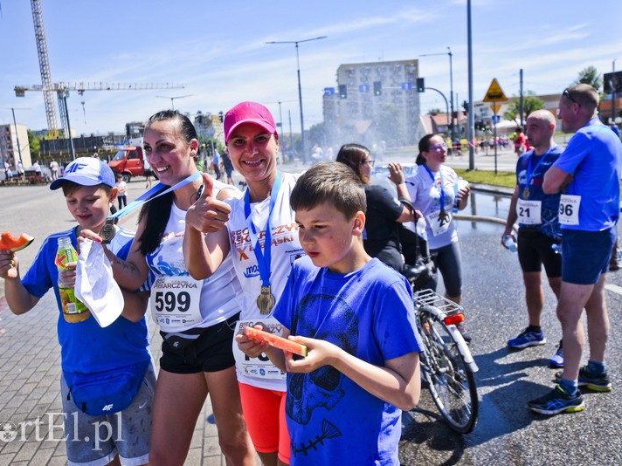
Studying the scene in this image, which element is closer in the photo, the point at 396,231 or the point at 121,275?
the point at 121,275

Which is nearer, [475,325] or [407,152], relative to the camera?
[475,325]

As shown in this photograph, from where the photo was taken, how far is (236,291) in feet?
8.47

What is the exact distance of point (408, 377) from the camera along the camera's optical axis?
1.66 meters

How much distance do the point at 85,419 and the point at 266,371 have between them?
92 cm

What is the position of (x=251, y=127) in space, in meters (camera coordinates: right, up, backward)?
(-0.26, 0.46, -2.28)

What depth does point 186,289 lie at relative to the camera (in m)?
2.50

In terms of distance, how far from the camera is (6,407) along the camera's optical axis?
4.45 metres

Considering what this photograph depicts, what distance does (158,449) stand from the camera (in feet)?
8.14

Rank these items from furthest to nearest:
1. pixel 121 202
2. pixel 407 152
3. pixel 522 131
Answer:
pixel 407 152
pixel 522 131
pixel 121 202

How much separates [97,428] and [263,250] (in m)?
1.18

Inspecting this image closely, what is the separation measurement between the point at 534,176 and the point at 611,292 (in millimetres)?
2494

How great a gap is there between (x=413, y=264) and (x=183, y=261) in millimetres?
2613

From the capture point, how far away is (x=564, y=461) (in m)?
3.21

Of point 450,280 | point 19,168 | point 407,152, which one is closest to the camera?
point 450,280

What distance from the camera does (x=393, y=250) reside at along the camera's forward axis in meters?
4.06

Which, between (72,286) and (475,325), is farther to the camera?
(475,325)

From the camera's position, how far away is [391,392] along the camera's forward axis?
5.35ft

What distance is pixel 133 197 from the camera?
22.8 m

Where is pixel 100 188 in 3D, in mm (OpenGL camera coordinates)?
(-1032, 216, -2540)

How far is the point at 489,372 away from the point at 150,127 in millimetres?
3528

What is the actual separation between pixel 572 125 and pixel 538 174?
0.82m

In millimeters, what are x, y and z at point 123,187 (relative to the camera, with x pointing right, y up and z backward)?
(-4669, 1143, -12947)
